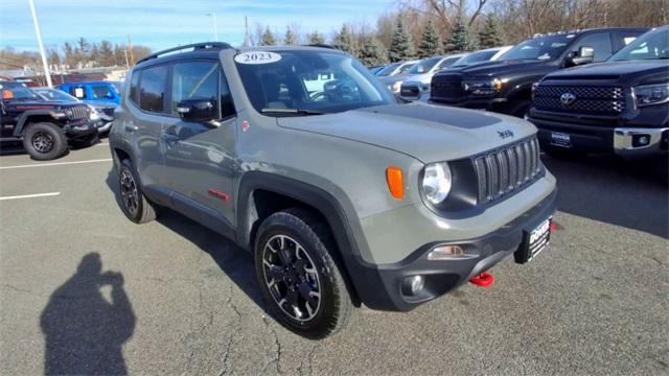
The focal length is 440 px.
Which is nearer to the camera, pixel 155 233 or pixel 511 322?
pixel 511 322

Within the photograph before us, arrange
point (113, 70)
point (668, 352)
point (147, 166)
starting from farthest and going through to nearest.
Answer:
point (113, 70) > point (147, 166) > point (668, 352)

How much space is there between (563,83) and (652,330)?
3764 millimetres

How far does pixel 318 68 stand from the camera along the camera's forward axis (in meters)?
3.49

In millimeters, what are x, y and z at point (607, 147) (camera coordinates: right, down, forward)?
(3013, -444, 4898)

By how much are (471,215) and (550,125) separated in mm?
3996

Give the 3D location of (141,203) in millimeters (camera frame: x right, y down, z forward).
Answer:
(-2055, 161, 4734)

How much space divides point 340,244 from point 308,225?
263mm

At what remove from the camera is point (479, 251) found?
2232 millimetres

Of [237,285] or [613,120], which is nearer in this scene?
[237,285]

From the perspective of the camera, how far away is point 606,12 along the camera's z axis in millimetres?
28047

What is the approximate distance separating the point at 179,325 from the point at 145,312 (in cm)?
32

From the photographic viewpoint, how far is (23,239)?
467cm

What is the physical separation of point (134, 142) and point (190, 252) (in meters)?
1.29

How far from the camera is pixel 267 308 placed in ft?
10.2

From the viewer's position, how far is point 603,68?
216 inches

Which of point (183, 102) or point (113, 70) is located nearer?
point (183, 102)

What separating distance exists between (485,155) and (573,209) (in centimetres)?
280

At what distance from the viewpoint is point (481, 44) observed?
36.1 m

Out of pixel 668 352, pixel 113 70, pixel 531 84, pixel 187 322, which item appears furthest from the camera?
pixel 113 70

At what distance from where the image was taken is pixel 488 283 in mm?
2713

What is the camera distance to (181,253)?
4125 mm

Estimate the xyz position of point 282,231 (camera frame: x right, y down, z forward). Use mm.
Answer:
(-303, 254, 2604)
